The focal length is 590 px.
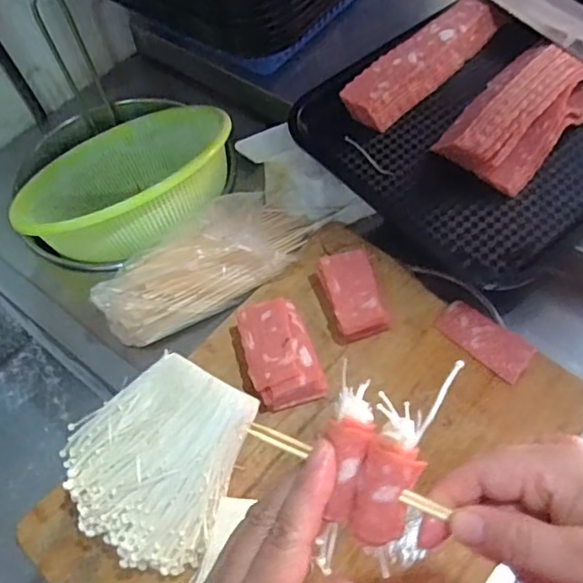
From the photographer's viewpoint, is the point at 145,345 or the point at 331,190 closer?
the point at 145,345

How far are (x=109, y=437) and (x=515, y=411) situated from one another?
320 millimetres

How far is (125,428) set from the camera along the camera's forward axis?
443 millimetres

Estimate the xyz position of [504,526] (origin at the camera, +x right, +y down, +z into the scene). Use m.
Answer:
(0.084, 0.093, 0.234)

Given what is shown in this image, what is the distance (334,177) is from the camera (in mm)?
612

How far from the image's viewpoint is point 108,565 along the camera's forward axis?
44.7 centimetres

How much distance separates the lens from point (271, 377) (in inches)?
18.93

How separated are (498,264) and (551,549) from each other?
33.9 cm

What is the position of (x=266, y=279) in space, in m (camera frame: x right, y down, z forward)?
(-0.024, -0.012, 0.563)

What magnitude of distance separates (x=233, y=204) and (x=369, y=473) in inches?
10.42

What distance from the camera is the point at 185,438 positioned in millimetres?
435

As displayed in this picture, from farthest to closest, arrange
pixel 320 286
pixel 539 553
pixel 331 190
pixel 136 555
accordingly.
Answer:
pixel 331 190
pixel 320 286
pixel 136 555
pixel 539 553

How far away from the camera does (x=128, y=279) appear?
537mm

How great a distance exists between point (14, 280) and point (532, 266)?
1.665 feet

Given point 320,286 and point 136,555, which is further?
point 320,286

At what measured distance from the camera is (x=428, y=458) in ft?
1.56

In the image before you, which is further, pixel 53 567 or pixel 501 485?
pixel 53 567

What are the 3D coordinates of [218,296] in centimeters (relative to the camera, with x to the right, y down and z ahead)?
(-6.8, 0.5, 54.9)

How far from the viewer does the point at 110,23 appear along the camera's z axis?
2.498ft

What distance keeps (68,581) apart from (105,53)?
0.63 meters

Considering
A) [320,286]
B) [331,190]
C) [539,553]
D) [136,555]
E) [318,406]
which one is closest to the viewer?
[539,553]

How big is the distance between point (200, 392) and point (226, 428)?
3.3 cm

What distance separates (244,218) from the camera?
524 mm
